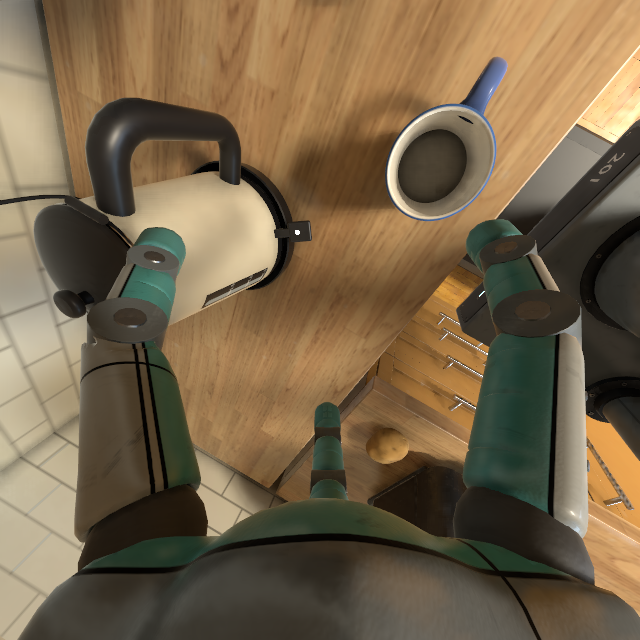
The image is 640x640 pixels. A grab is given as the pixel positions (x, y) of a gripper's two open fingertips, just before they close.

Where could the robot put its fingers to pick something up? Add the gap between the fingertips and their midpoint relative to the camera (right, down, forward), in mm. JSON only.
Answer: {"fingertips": [[364, 437], [411, 447]], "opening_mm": 90, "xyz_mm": [131, 240, 491]}

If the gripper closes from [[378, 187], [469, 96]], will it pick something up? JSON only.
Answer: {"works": true}

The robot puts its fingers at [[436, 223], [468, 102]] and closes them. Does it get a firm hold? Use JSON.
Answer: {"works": true}

